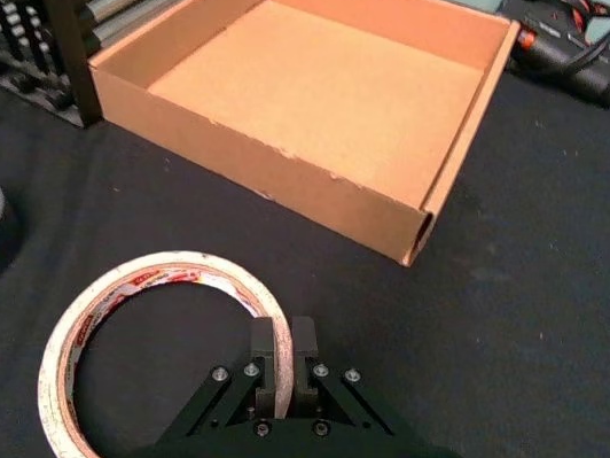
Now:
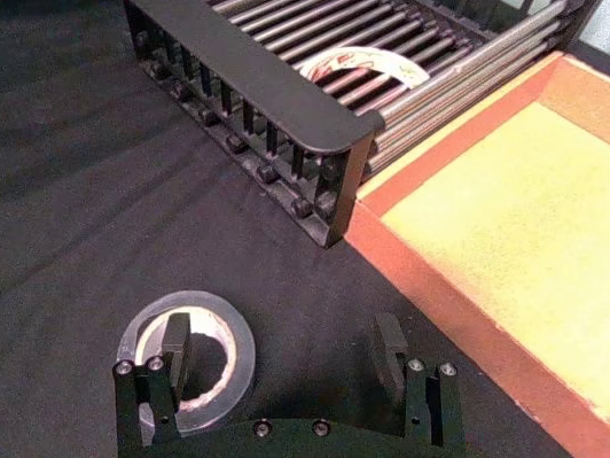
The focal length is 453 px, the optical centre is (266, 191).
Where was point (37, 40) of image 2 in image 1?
out of view
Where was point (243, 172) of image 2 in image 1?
[2, 90]
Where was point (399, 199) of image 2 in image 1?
[151, 79]
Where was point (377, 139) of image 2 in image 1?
[91, 7]
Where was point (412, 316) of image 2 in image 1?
[168, 158]
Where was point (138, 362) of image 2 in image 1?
out of view
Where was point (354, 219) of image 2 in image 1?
[100, 91]
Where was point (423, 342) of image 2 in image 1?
[178, 174]
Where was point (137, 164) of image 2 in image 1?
out of view
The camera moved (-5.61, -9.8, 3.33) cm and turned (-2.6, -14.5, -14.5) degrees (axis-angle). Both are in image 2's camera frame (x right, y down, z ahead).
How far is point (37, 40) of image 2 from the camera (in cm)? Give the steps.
Same point in image 1: out of view, so can't triangulate
Depth by eye ~ 37.7 cm
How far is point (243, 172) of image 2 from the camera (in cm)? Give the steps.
Same point in image 1: (2, 90)
Lens distortion: small
Corrected for the turn = (2, 90) rotated by (2.6, 14.5, 14.5) degrees = (167, 35)
Shift in y = 35 - 172 = -137 px
Pixels from centre = 35 - 191 = -156 px
Depth = (focal length * move down - pixels from centre * move ahead) / shift = (453 * (-9.8) - (-156) * 3.33) / (-137) = (-4439.4 - (-519.48)) / (-137) = -3919.92 / (-137) = 28.6 cm
